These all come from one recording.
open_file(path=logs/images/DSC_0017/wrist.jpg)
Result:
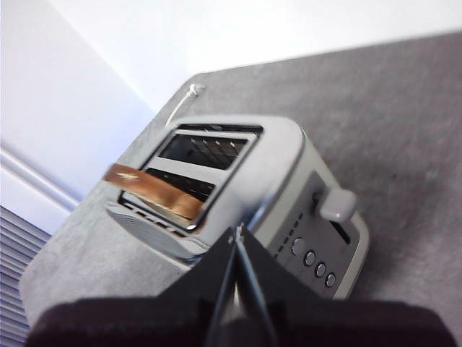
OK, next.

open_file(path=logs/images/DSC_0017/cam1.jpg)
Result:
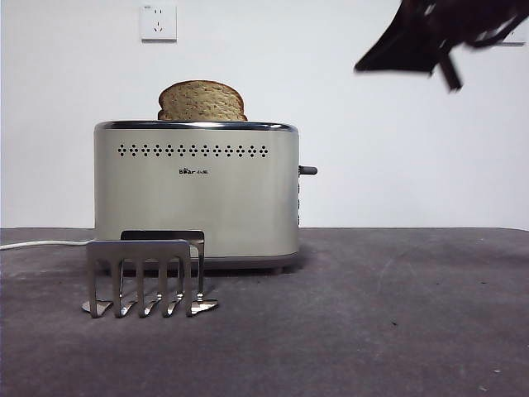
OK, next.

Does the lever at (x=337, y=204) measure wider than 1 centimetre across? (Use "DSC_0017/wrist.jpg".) yes
